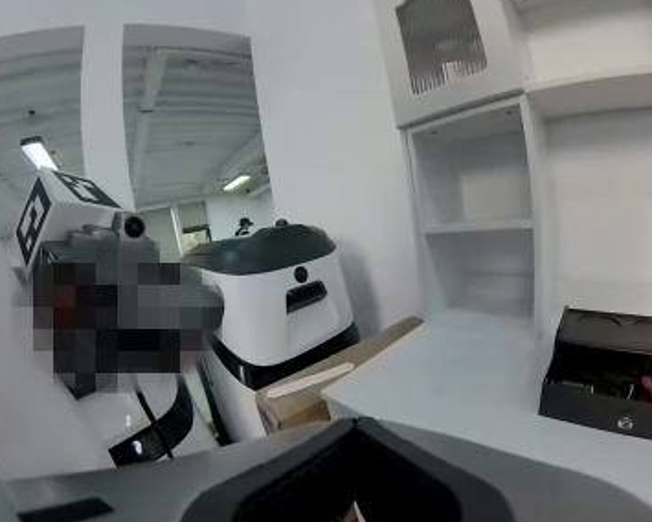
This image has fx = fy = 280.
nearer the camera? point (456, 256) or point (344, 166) Point (456, 256)
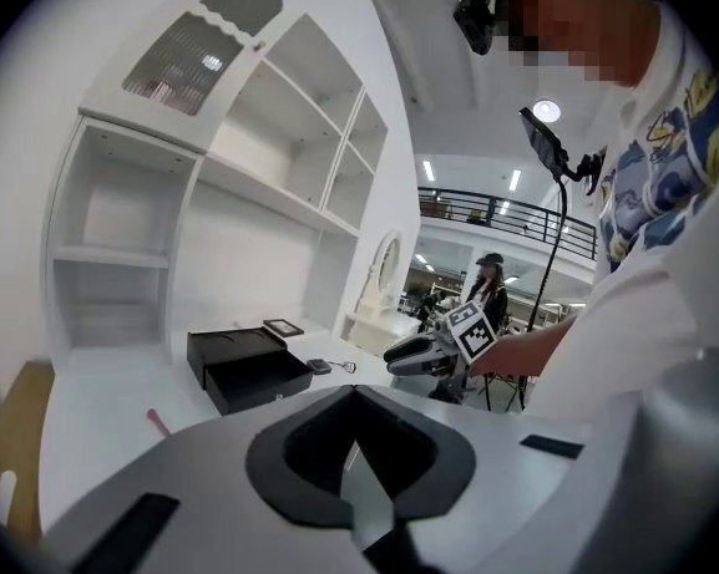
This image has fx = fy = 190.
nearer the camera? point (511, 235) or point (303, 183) Point (303, 183)
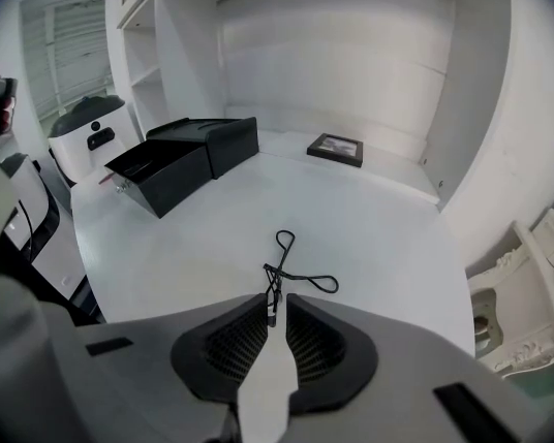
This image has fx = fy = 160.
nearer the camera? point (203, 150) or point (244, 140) Point (203, 150)
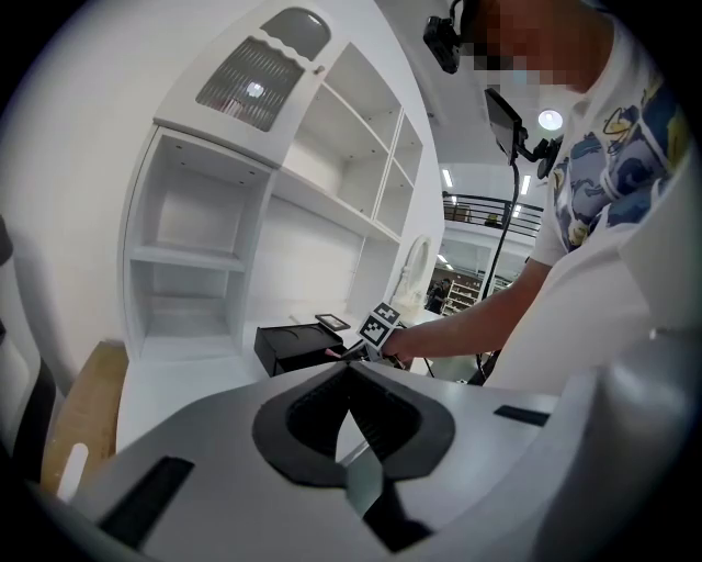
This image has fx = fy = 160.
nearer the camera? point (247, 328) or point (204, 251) Point (204, 251)
